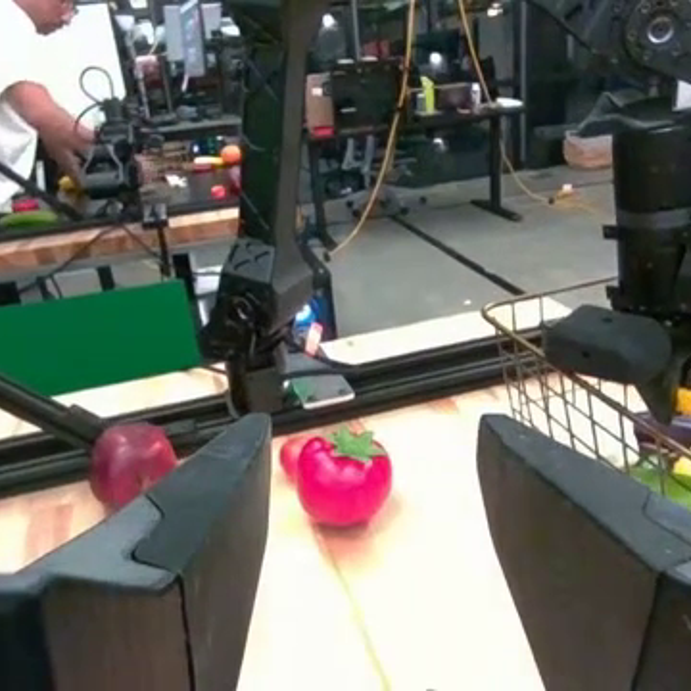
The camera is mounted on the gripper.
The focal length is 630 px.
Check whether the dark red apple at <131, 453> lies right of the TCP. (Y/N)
N
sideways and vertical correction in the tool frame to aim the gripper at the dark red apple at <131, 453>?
Go 16.1 cm to the left and 19.2 cm down.
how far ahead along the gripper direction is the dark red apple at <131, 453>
I'd say 31.8 cm.
